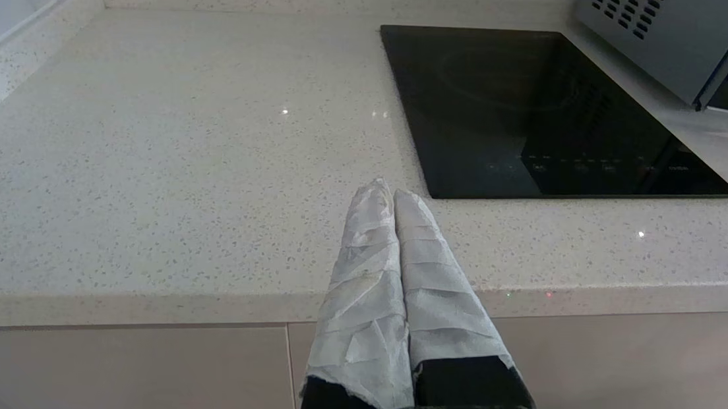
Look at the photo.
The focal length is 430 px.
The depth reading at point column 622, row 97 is 581 millimetres.
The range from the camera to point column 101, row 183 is 393 millimetres.
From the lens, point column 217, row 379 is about 361 millimetres away.
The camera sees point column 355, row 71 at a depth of 600 millimetres.
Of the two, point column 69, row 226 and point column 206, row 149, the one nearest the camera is point column 69, row 226.
